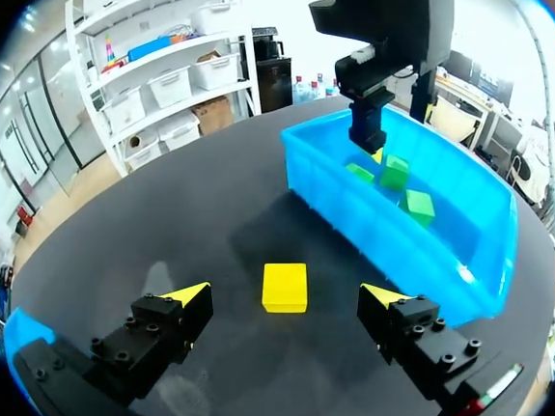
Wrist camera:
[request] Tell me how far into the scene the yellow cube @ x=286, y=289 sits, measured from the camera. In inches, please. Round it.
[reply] 5 in
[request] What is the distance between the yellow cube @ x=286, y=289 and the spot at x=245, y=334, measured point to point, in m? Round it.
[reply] 0.05 m
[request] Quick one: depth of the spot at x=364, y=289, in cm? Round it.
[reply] 10 cm
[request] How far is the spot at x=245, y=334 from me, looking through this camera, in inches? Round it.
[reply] 5 in
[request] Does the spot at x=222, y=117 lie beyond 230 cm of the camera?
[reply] Nope
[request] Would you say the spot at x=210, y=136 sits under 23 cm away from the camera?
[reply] Nope
